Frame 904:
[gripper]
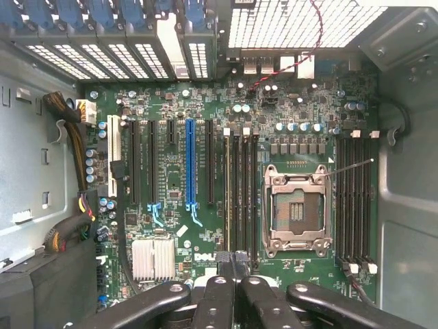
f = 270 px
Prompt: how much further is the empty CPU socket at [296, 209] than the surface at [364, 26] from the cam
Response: around 8.0 cm

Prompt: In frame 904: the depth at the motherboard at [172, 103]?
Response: around 29.4 cm

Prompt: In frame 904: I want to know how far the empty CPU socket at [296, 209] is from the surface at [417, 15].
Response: around 19.3 cm

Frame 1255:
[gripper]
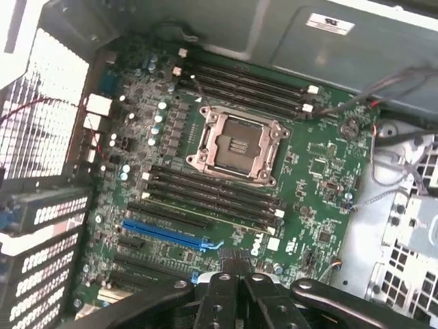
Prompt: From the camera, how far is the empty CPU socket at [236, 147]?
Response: around 29.9 cm

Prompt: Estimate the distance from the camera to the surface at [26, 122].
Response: around 20.1 cm

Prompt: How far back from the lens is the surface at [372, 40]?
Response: around 19.7 cm

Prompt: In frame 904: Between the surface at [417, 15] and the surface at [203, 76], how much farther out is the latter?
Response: around 9.7 cm

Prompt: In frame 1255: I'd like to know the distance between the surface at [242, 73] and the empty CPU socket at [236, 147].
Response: around 8.1 cm

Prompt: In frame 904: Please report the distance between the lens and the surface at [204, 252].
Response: around 29.8 cm

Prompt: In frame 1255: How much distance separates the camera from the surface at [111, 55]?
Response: around 27.4 cm

